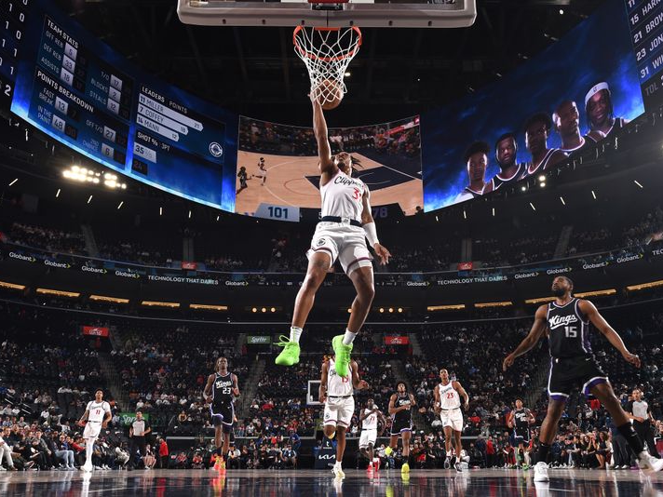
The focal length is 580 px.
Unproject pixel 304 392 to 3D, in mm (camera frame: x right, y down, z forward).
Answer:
(-1433, 7784, 31456)

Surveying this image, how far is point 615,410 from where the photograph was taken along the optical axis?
7.02 meters

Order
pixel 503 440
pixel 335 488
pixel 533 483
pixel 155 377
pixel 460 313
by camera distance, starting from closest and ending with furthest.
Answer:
pixel 335 488 → pixel 533 483 → pixel 503 440 → pixel 155 377 → pixel 460 313

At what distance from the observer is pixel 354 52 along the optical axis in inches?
309

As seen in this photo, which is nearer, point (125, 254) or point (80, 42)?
point (80, 42)

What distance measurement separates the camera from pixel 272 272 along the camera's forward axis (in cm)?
3736

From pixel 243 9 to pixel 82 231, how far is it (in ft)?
111

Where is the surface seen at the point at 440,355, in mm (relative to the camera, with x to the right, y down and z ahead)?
(6588, 6473, 34897)

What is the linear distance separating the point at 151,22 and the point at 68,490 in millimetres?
29170

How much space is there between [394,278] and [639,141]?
626 inches

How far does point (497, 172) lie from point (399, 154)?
19.6ft

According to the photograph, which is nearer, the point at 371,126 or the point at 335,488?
the point at 335,488

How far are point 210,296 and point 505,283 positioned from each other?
61.8ft

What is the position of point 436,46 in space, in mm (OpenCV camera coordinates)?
(5845, -11297, 32342)

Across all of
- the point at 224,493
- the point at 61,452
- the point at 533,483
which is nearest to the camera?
the point at 224,493

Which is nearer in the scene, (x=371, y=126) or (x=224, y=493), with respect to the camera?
(x=224, y=493)

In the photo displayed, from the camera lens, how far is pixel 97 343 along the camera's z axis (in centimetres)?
3488

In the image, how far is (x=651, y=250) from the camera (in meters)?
30.3

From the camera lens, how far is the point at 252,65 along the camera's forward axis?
34.0 m

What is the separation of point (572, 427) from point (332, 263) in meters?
18.2

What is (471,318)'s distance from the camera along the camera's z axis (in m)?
37.9

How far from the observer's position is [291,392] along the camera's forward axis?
31.6 meters

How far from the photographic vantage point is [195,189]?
97.8ft
